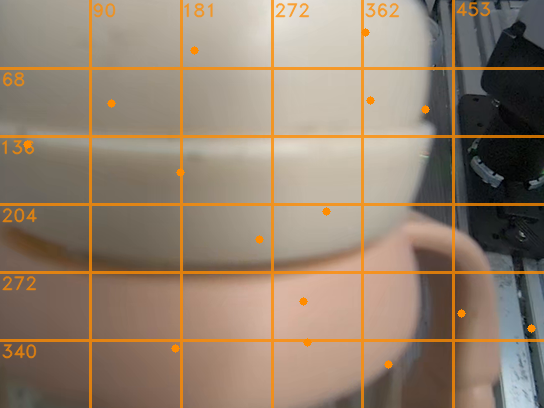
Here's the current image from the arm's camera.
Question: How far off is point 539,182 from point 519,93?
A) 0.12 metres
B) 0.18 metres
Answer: A

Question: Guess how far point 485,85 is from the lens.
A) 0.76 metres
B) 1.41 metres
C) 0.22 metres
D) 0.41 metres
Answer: D

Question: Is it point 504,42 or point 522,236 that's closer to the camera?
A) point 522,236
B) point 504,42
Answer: B

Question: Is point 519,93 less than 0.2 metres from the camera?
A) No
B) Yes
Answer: A

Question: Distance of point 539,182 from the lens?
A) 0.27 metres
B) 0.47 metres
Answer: B

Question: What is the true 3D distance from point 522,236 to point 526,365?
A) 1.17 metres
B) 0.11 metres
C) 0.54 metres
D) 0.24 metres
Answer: B

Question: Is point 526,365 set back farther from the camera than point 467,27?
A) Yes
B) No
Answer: B

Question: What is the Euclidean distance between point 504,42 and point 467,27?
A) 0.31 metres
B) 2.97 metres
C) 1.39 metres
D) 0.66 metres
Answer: A

